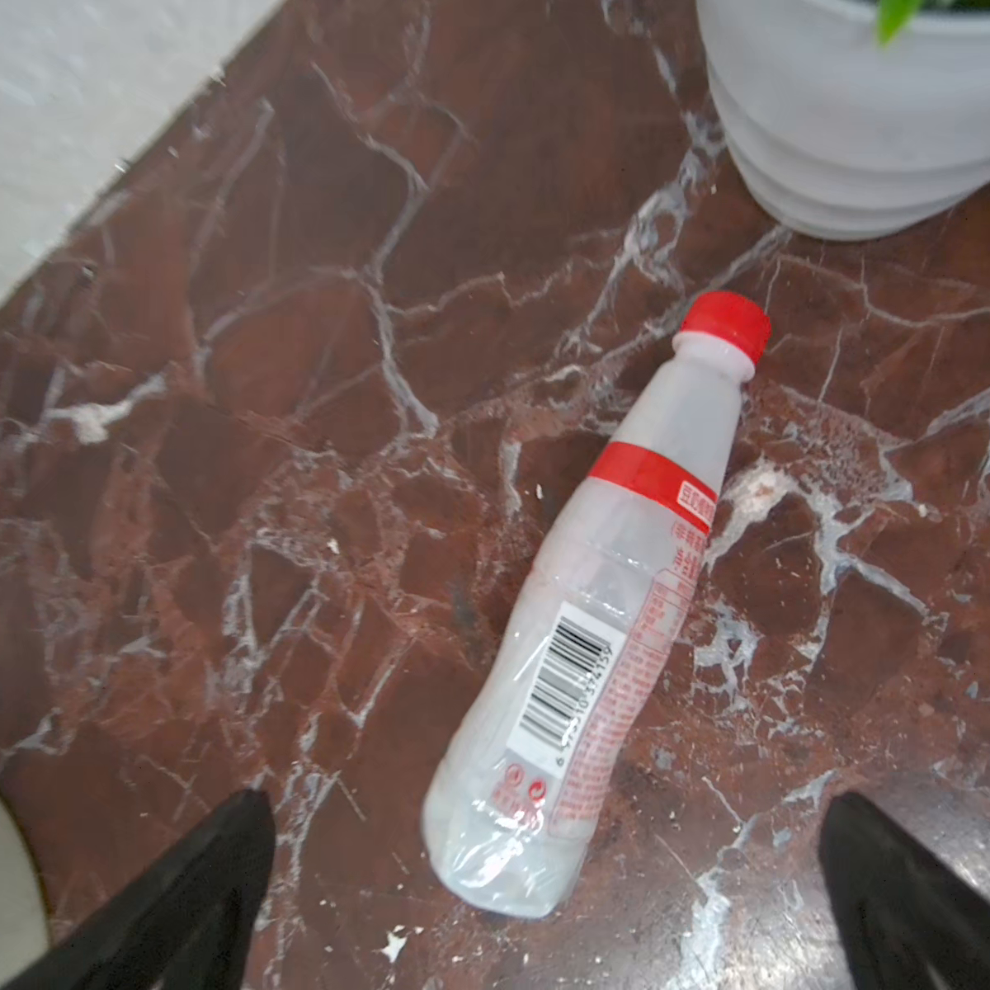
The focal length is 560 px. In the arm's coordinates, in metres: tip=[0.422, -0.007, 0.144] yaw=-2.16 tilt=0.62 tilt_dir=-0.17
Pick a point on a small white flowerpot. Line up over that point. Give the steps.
Small white flowerpot: at (880, 147)
Where the gripper would land: (614, 700)
Offset right in the picture ≈ 0.071 m
Offset up in the picture ≈ 0.135 m
Picture right, in the arm's axes = (cos(yaw), sin(yaw)) = (cos(-2.16), sin(-2.16)) = (-0.556, -0.831)
Picture up, in the arm's axes = (-sin(yaw), cos(yaw)) = (0.831, -0.556)
Move = offset right × picture right + offset up × picture up = 0.071 × (-0.556, -0.831) + 0.135 × (0.831, -0.556) = (0.073, -0.134) m
Goal = tip + move = (0.422, -0.007) + (0.073, -0.134) = (0.495, -0.141) m
Length of the move = √(0.073² + (-0.134)²) = 0.153 m
Already lined up (within 0.02 m)? 0.153 ≥ 0.02, so no
